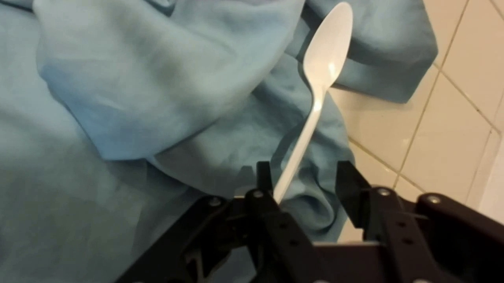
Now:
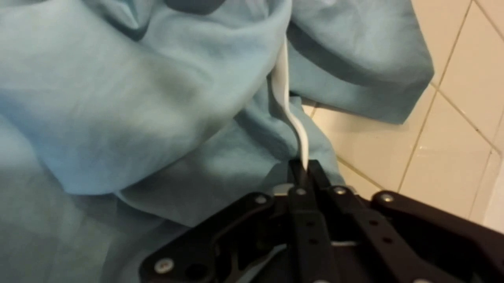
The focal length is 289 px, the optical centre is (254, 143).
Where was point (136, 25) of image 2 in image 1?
[167, 2]
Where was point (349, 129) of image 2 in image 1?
[356, 107]
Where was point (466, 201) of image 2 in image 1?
[466, 179]
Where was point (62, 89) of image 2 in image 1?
[107, 59]
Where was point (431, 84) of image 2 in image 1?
[434, 64]
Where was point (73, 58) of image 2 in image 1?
[115, 31]
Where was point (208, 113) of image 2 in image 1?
[233, 83]
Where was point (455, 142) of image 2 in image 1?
[457, 121]
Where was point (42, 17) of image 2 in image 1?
out of view
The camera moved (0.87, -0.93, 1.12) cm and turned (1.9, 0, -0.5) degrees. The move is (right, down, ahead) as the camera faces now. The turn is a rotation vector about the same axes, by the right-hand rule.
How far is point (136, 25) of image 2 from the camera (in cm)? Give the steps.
Match in image 1: (167, 2)
Lens distortion: small
Corrected for the turn = (167, 2) rotated by (-1.9, 0, 0.5) degrees = (170, 13)
Disparity in x = 170 − 136 = 34 px
Pixels from centre = 170 − 254 = -84 px
Depth = (focal length × move right − pixels from centre × move ahead) ÷ disparity = (289 × 0.87 − (-84) × 1.12) ÷ 34 = (251.43 − (-94.08)) ÷ 34 = 345.51 ÷ 34 = 10.2 cm
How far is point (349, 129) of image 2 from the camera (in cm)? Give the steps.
Match in image 1: (356, 107)
Lens distortion: small
Corrected for the turn = (356, 107) rotated by (-1.9, 0, 0.5) degrees = (356, 118)
Disparity in y = 118 − 129 = -11 px
Pixels from centre = 118 − 143 = -25 px
Depth = (focal length × move down − pixels from centre × move ahead) ÷ disparity = (289 × (-0.93) − (-25) × 1.12) ÷ (-11) = (-268.77 − (-28)) ÷ (-11) = -240.77 ÷ (-11) = 21.9 cm
